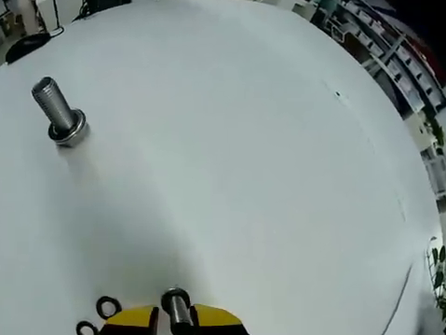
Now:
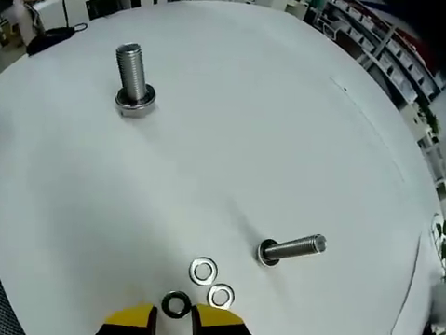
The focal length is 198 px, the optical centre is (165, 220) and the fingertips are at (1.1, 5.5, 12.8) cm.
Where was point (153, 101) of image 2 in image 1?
[81, 128]
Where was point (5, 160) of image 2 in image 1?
out of view
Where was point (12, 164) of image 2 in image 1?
out of view
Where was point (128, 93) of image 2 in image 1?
[57, 125]
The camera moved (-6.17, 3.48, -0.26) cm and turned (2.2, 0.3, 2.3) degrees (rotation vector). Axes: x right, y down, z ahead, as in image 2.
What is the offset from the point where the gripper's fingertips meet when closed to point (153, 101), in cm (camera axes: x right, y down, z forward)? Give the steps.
In image 1: (81, 128)
Lens distortion: too large to triangulate
Depth: about 14.6 cm
Right of the camera: about -1.1 cm
Down from the camera: about -10.1 cm
From the fingertips = (right, down, depth) - fingertips = (-1.1, -10.1, 14.6) - (1.1, 5.5, 12.8) = (-2.2, -15.6, 1.8) cm
Would the fingertips close on that exact spot? no
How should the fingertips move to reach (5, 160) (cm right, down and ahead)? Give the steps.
In image 1: out of view, so can't triangulate
Depth: about 15.6 cm
Right of the camera: about -17.7 cm
Down from the camera: about -6.5 cm
From the fingertips = (right, down, depth) - fingertips = (-17.7, -6.5, 15.6) - (1.1, 5.5, 12.8) = (-18.8, -12.0, 2.8) cm
Would the fingertips close on that exact spot? no
